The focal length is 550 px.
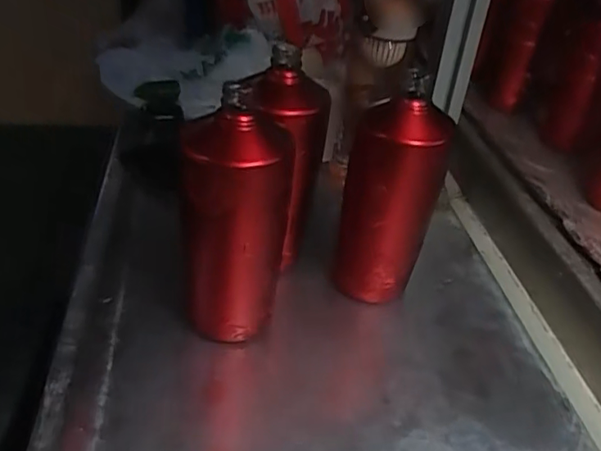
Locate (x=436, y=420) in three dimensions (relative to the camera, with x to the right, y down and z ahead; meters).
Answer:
(0.107, 0.154, 0.434)

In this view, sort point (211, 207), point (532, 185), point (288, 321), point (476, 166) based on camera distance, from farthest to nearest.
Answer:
point (476, 166)
point (532, 185)
point (288, 321)
point (211, 207)

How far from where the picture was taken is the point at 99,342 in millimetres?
451

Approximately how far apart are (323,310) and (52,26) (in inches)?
28.74

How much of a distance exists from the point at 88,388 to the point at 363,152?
29.2 cm

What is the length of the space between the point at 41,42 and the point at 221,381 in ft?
2.563

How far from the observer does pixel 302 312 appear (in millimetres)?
505

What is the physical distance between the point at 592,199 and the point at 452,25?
27.2cm

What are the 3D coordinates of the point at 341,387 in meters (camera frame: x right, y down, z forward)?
(0.033, 0.131, 0.443)

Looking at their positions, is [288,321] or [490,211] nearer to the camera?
[288,321]

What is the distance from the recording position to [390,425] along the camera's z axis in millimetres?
423

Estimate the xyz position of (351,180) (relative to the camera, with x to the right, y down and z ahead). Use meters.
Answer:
(0.048, -0.042, 0.510)

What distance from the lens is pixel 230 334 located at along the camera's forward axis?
0.463m

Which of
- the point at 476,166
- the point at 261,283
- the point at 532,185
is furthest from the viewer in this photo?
the point at 476,166

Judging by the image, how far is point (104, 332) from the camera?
0.461 m

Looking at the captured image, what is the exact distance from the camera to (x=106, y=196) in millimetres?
629

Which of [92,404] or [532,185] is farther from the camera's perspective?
[532,185]

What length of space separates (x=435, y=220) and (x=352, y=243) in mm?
183

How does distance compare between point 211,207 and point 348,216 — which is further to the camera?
point 348,216

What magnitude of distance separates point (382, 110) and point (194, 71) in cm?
43.1

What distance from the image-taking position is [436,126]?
0.421m

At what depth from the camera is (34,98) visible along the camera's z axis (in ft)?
3.305

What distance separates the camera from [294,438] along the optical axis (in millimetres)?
404
